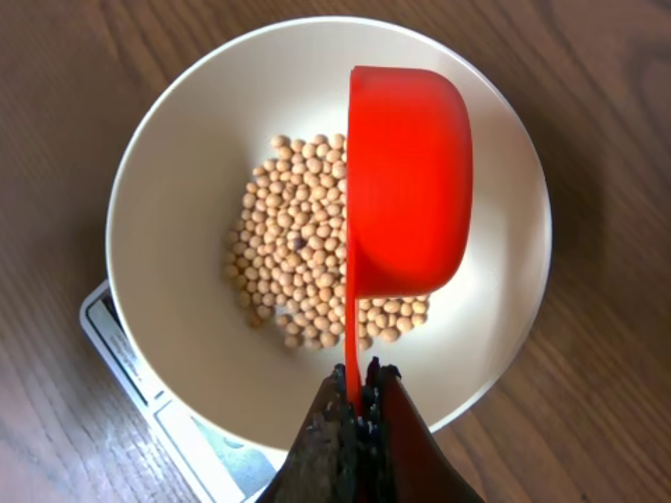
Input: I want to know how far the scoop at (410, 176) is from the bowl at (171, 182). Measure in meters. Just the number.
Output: 0.137
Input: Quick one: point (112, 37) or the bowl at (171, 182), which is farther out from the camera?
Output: point (112, 37)
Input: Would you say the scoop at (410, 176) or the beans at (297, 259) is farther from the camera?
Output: beans
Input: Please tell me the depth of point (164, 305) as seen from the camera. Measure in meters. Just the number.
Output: 0.191
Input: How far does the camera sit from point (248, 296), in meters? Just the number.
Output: 0.229
